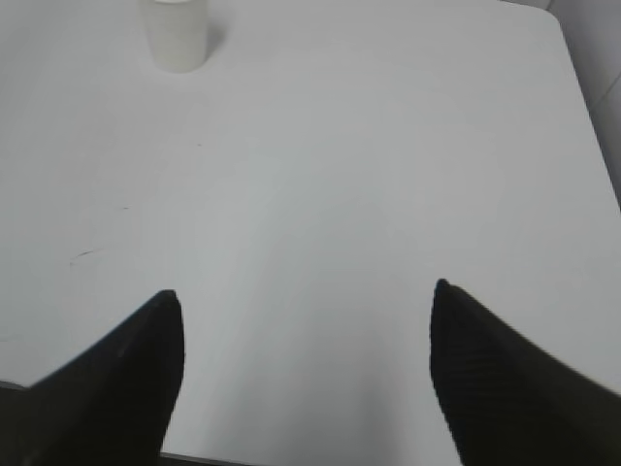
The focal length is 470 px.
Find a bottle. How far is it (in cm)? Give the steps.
Position in the image: (176, 23)
Edges: (147, 36), (207, 36)
Apparent span = 207 - 147 = 60 px
True span ≈ 5.5 cm
Distance = focal length * true span / apparent span = 470 * 5.5 / 60 = 43.1 cm
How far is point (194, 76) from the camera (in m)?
0.481
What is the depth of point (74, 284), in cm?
33.3
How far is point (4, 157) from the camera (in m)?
0.391
